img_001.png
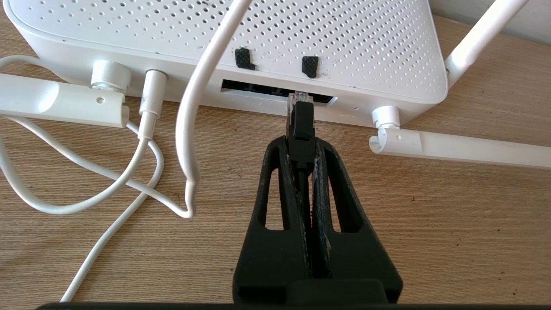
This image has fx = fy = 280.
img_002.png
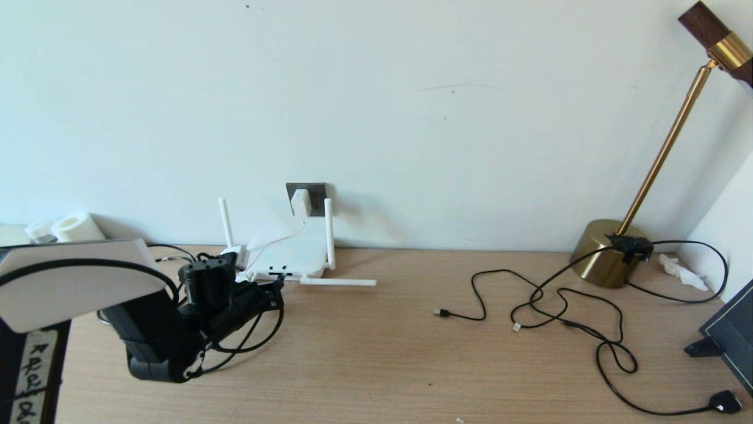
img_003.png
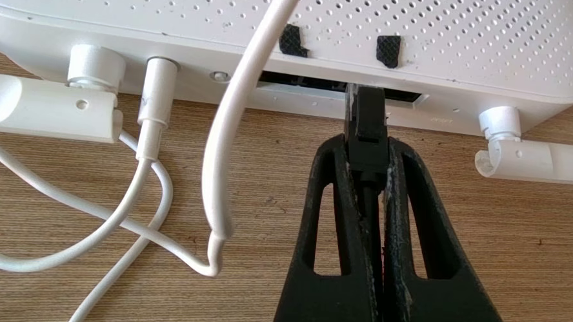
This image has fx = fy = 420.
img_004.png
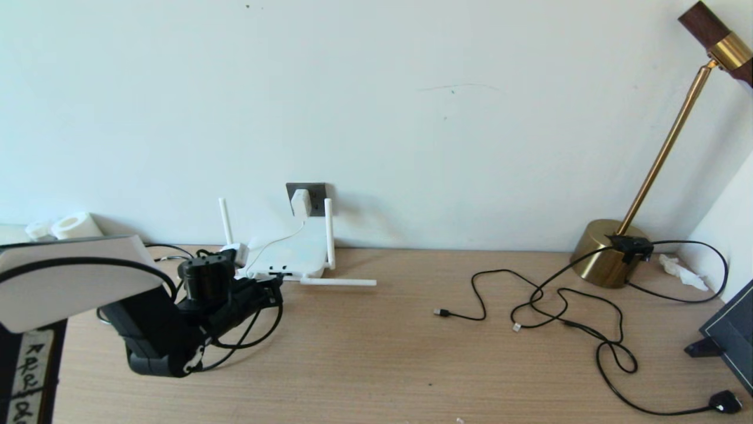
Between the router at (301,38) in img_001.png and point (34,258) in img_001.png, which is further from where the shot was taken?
router at (301,38) in img_001.png

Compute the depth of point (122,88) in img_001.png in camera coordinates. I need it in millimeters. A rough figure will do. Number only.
126

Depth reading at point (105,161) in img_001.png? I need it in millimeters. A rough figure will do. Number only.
133

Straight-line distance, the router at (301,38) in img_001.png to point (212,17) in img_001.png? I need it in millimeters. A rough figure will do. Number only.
47

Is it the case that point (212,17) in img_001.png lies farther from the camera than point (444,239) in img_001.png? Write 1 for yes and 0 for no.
0

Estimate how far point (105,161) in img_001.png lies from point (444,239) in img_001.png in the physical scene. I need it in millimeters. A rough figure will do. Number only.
197

